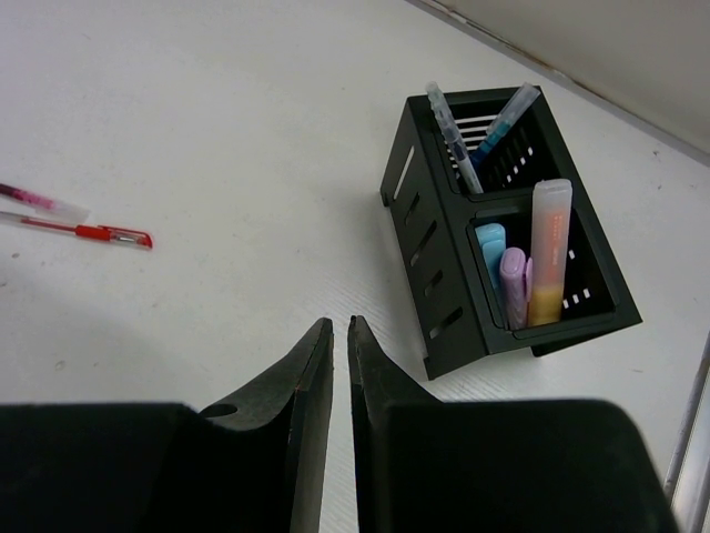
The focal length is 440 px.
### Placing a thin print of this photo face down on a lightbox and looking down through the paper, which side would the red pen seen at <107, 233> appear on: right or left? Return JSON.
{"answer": "right"}

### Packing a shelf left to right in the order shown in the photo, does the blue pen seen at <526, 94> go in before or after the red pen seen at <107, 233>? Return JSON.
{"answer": "after"}

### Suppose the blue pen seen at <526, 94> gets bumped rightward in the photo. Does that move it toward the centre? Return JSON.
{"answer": "no"}

